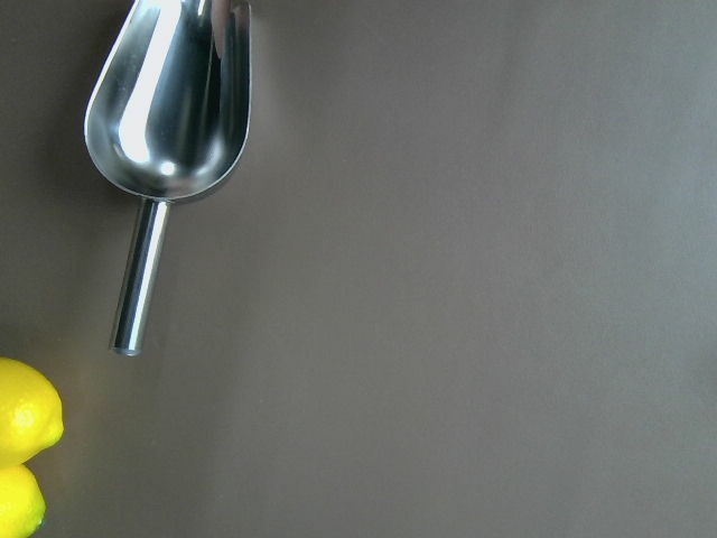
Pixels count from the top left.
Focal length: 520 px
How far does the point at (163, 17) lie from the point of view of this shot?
334 millimeters
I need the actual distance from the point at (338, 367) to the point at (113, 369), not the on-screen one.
160 millimeters
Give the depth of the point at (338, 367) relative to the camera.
374 millimeters
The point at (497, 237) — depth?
371 millimeters
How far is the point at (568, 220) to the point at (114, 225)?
320 millimeters
